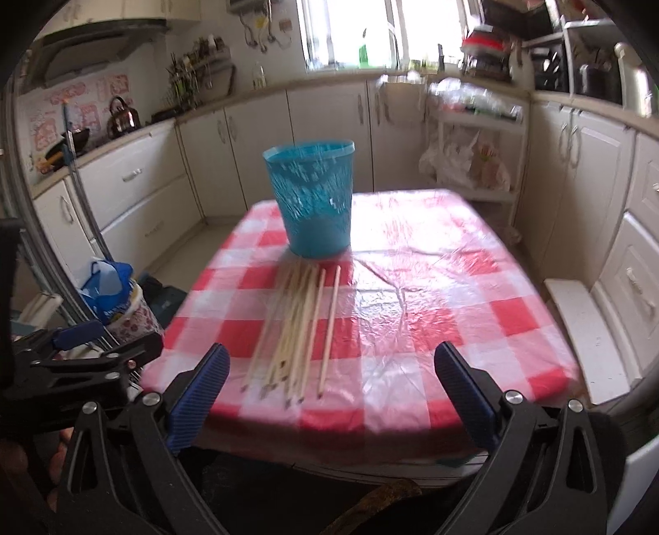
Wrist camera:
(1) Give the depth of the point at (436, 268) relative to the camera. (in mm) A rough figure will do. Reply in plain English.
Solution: About 337 millimeters.
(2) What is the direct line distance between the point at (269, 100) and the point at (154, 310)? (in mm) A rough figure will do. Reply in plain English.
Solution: 1071 millimeters
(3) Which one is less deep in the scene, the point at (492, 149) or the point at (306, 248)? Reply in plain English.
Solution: The point at (306, 248) is closer.
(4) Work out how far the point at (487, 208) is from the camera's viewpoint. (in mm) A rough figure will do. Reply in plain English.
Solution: 872 millimeters, roughly.
